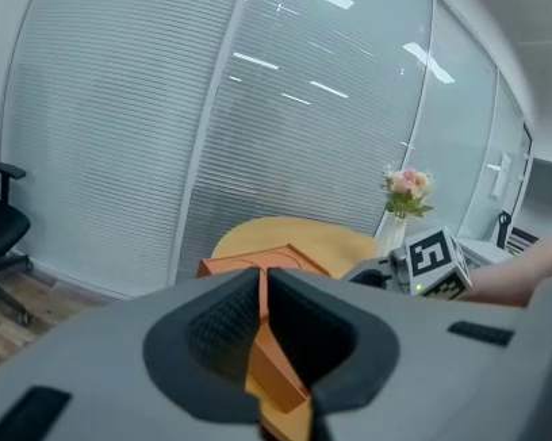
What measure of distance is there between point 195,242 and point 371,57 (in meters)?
1.274

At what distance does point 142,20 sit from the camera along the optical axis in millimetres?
460

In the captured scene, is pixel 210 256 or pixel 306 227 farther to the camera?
pixel 210 256

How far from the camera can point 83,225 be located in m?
0.777

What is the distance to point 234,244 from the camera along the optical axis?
600 millimetres

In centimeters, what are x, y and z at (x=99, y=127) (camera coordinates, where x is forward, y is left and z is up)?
(61.4, 74.5, 35.2)

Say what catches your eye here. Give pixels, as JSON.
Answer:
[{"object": "container", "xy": [273, 368]}]

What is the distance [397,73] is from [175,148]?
1.187 metres

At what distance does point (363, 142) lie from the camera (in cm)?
95.3

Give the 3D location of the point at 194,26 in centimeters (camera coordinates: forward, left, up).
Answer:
(53.4, 31.9, 75.7)

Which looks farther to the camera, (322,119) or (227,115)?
(322,119)

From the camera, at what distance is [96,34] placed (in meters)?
0.420

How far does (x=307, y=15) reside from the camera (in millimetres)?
612

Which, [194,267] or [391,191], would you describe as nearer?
[391,191]

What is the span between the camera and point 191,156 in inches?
30.34

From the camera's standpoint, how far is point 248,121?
0.774 m

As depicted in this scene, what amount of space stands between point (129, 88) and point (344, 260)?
42.26 inches

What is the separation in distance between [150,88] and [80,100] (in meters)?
0.337
